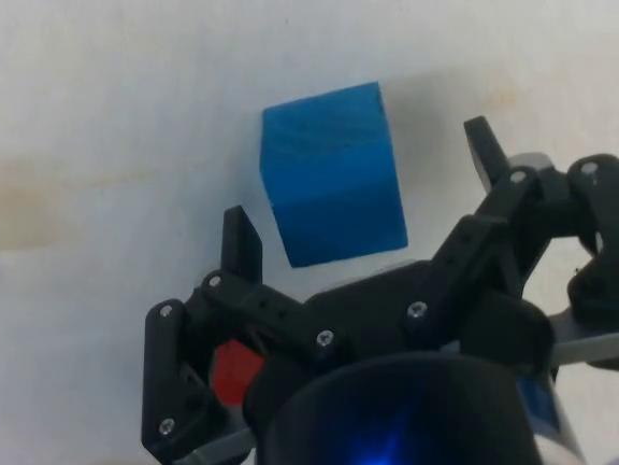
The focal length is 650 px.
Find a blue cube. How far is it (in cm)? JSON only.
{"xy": [329, 174], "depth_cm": 23.5}
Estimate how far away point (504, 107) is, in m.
0.275
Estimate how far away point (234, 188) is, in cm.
30.1
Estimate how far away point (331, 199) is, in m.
0.241
